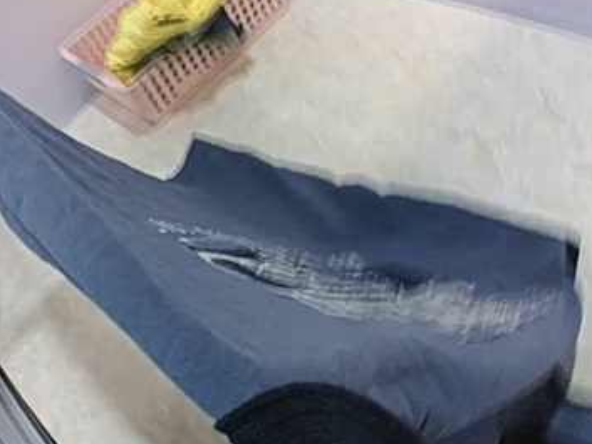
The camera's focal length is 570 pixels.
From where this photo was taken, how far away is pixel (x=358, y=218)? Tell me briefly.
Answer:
53.7 cm or so.
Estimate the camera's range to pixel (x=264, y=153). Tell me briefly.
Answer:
64.8 cm, roughly.
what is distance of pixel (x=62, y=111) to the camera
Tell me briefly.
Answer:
Somewhere near 84.1 cm.
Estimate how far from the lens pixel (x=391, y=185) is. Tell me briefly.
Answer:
Somewhere near 56.8 cm.
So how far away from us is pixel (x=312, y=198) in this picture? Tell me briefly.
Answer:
Approximately 55.9 cm.
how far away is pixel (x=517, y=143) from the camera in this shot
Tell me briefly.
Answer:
Roughly 54.8 cm from the viewpoint.
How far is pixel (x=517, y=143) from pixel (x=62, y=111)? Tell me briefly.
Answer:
Close to 66.8 cm.
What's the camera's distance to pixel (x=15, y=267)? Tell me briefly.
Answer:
66.5 cm from the camera.
